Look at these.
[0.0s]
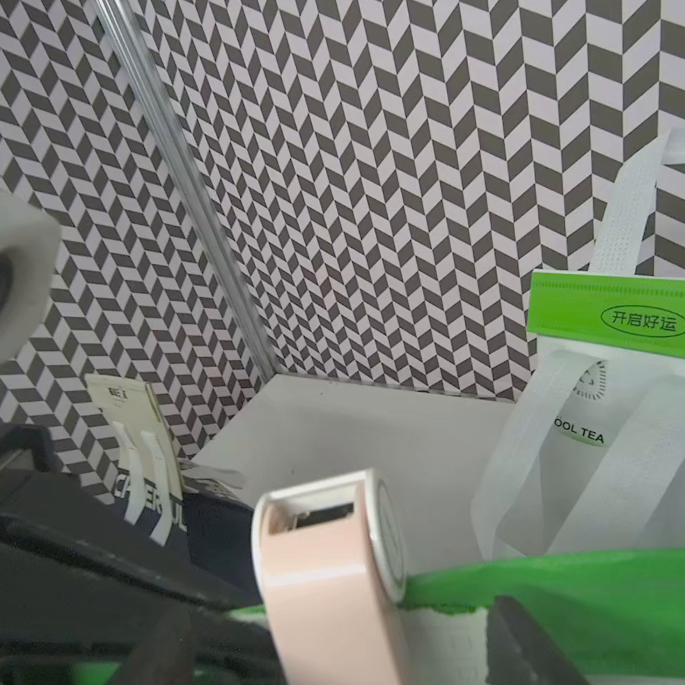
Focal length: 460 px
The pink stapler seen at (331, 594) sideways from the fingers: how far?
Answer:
0.3 cm right.
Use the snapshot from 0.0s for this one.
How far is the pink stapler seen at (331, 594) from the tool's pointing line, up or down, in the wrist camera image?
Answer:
1.0 cm up.
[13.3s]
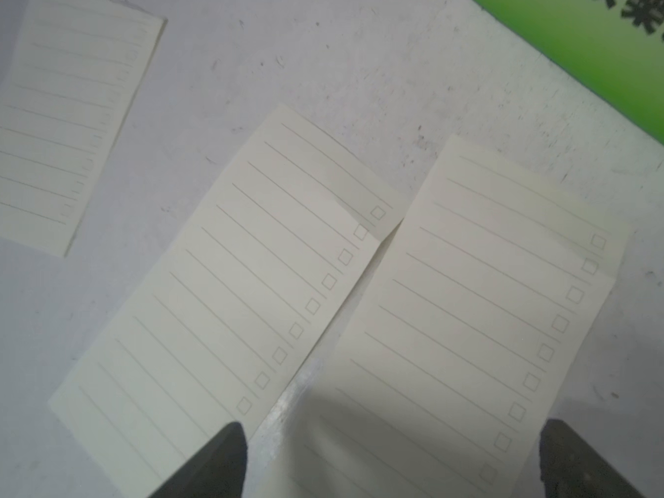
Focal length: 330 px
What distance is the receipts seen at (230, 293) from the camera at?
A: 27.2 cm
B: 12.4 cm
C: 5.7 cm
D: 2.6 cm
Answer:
B: 12.4 cm
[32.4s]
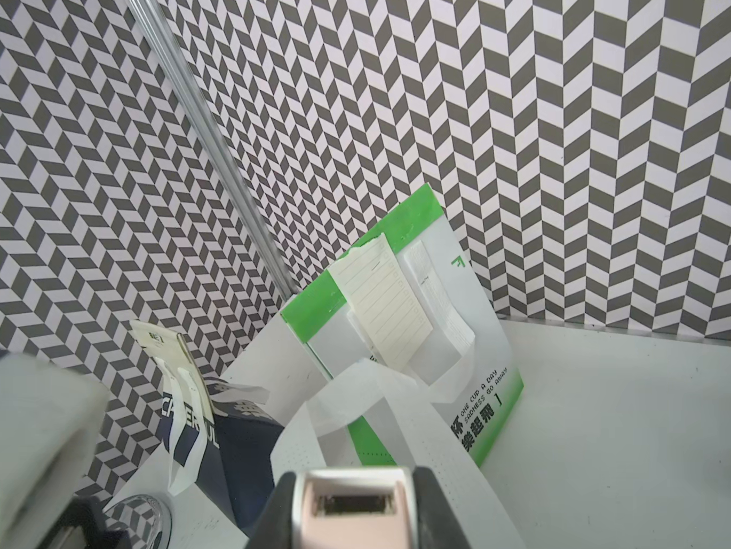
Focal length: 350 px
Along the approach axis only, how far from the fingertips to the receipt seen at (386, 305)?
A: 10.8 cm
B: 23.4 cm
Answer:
B: 23.4 cm
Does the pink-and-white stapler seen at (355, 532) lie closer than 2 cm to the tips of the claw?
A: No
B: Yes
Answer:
A: No
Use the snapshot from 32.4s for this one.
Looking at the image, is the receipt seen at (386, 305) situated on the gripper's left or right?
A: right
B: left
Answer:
A: right
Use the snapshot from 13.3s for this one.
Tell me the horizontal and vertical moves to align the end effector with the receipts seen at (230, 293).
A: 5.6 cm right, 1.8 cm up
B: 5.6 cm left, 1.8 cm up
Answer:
B: 5.6 cm left, 1.8 cm up
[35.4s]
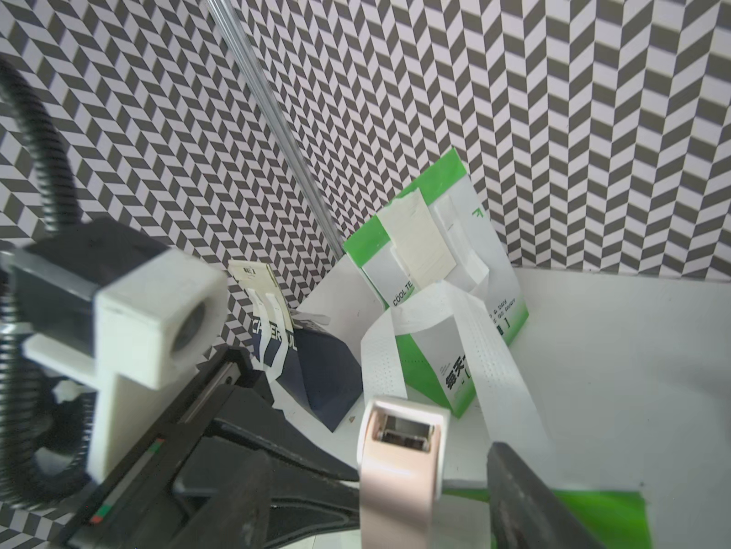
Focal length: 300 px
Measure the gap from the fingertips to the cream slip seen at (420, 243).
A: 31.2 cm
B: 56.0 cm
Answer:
A: 31.2 cm
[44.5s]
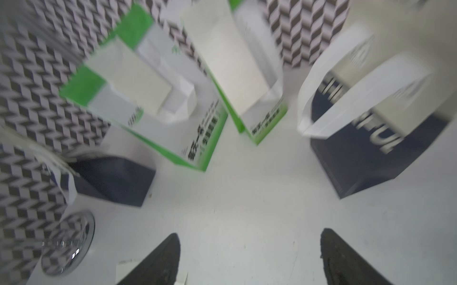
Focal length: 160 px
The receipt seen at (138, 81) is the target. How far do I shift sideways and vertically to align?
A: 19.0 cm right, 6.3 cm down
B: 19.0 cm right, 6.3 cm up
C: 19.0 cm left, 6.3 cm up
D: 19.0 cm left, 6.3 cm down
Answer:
C: 19.0 cm left, 6.3 cm up
